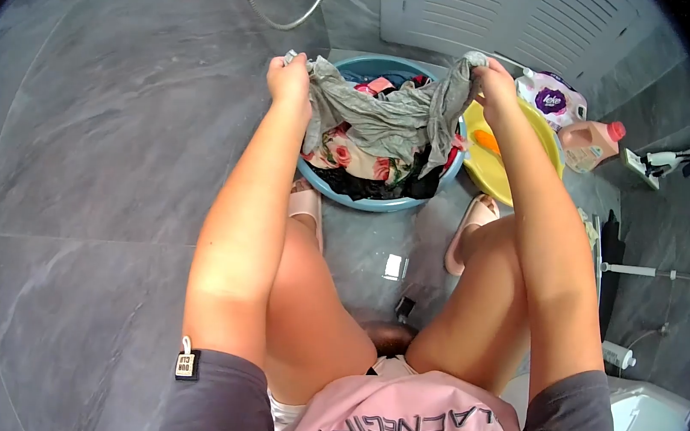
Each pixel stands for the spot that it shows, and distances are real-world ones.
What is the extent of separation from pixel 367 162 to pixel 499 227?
32.2 centimetres

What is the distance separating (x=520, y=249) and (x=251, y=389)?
31.6 centimetres

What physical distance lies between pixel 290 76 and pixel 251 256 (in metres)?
0.228

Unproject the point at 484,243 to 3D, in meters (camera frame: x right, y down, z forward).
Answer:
(0.212, 0.038, 0.358)

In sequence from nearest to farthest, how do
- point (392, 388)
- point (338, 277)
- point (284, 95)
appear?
point (392, 388)
point (284, 95)
point (338, 277)

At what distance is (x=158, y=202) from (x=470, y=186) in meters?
0.853

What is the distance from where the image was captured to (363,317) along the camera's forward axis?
72.6cm

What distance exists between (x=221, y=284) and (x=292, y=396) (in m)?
0.260

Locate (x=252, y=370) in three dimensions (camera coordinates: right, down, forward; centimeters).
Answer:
(-8.3, 14.0, 20.0)

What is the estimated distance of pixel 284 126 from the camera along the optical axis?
288 mm

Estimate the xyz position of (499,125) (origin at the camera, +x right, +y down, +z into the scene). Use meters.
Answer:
(0.197, -0.120, 0.282)

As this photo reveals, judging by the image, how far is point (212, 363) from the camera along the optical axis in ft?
0.571

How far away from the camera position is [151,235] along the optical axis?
289 mm

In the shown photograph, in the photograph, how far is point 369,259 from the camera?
788mm

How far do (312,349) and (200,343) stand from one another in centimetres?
18.0

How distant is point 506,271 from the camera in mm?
281

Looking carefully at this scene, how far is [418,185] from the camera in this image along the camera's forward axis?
1.954 feet

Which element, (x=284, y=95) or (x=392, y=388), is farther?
(x=284, y=95)

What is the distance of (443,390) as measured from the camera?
23.4 centimetres

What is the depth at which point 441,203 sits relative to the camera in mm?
785

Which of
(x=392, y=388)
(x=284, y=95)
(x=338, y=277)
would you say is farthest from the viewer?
(x=338, y=277)

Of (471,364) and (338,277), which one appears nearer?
(471,364)
